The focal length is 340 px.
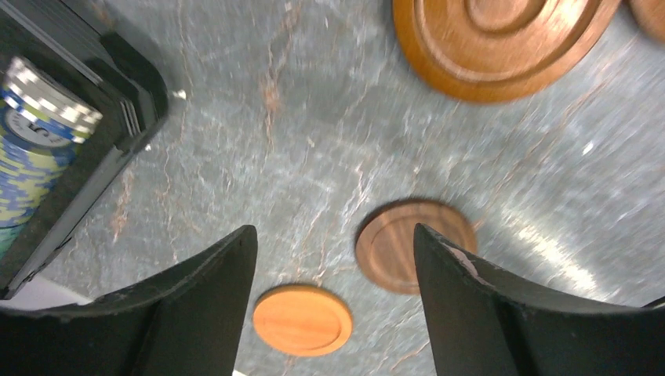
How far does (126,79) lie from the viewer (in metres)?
0.166

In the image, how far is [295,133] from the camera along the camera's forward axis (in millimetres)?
218

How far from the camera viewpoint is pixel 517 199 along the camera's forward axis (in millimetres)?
233

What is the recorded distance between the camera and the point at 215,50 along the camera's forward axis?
0.640ft

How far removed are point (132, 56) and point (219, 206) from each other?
0.112 meters

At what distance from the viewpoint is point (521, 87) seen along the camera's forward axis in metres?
0.185

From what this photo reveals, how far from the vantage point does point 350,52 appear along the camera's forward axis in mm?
191

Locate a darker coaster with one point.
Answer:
(408, 241)

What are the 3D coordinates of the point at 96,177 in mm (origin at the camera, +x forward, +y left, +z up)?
(181, 130, 6)

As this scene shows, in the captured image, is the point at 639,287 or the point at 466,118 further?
the point at 639,287

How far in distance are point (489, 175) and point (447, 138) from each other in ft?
0.133

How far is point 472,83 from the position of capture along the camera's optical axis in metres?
0.186

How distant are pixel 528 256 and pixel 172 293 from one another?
259mm

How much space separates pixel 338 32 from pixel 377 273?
17.5 centimetres

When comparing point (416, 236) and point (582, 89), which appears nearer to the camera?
point (416, 236)

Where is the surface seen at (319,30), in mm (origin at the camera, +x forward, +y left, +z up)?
(186, 10, 88)

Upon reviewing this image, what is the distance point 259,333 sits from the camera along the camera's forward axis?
0.310m

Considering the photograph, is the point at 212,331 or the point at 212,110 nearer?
the point at 212,331
